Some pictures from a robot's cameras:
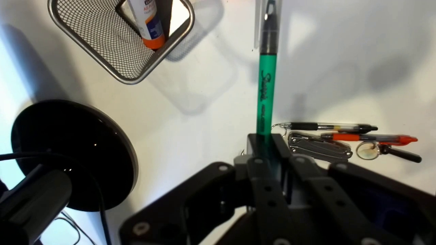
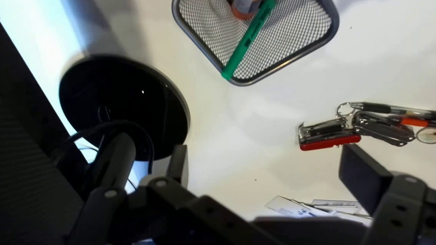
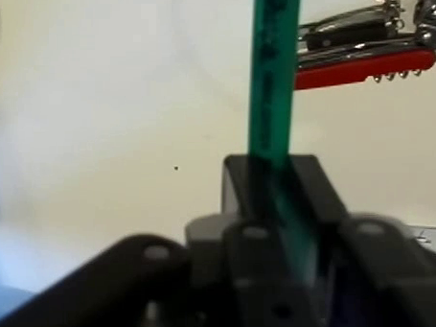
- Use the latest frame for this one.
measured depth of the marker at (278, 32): 15.0 centimetres
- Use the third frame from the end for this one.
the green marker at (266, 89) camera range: 15.4 centimetres
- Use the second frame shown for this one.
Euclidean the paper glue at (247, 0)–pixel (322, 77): 16.8 centimetres
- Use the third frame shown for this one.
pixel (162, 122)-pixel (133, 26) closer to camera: pixel (133, 26)
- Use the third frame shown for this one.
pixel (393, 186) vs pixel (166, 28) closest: pixel (166, 28)
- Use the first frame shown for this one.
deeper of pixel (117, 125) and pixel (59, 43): pixel (117, 125)
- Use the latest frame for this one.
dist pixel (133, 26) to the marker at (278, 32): 28.0 centimetres
